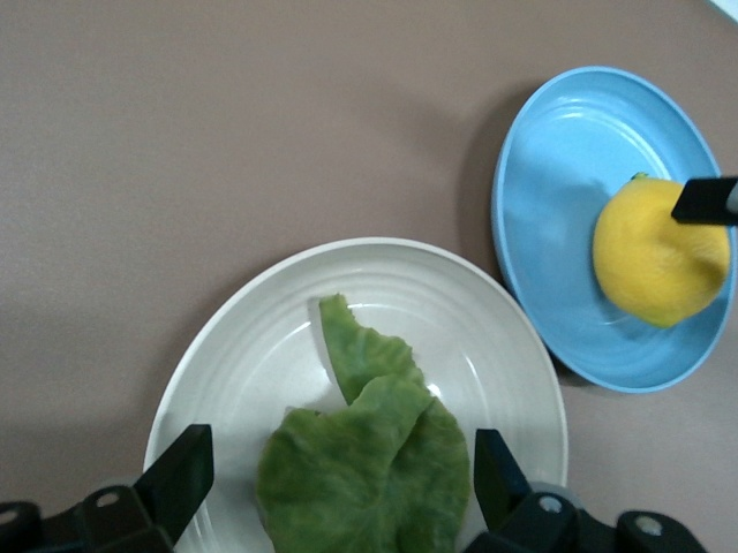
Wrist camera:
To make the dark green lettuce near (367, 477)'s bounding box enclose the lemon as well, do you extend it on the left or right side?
right
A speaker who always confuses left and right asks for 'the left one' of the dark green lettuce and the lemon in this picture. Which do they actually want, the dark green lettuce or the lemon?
the lemon
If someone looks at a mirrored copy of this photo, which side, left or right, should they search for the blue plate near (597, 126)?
left
